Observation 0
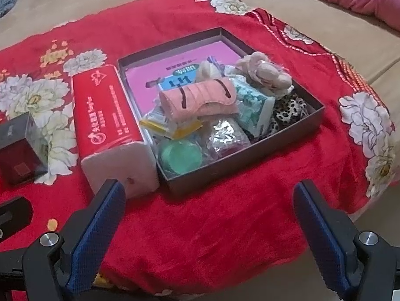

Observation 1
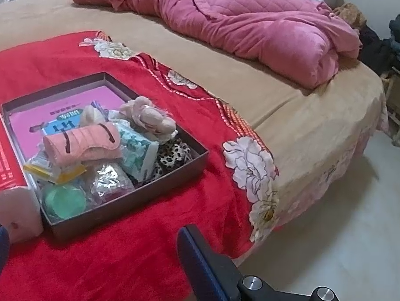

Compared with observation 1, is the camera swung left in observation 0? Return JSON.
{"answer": "yes"}
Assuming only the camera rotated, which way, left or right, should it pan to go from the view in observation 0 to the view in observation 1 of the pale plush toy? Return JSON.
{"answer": "right"}
